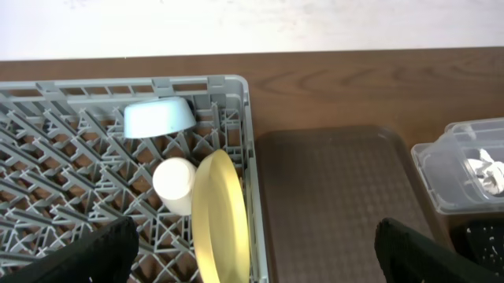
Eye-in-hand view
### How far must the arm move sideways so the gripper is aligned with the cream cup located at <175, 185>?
It's 10.2 centimeters to the left.

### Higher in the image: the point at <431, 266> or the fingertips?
The fingertips are higher in the image.

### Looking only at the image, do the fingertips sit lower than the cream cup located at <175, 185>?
Yes.

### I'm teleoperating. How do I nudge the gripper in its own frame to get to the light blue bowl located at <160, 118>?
Go 14.2 centimeters to the left, 6.7 centimeters down and 29.4 centimeters forward.

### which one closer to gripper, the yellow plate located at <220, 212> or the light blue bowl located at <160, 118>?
The yellow plate.

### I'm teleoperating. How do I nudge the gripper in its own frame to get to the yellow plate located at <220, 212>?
The TCP reaches the yellow plate located at <220, 212> after a tool-frame translation of 4.0 centimeters to the left, 14.3 centimeters down and 17.2 centimeters forward.

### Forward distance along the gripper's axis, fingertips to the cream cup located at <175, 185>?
20.4 centimeters along the approach axis.

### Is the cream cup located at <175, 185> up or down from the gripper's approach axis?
In gripper coordinates, the vertical direction toward the cream cup located at <175, 185> is down.

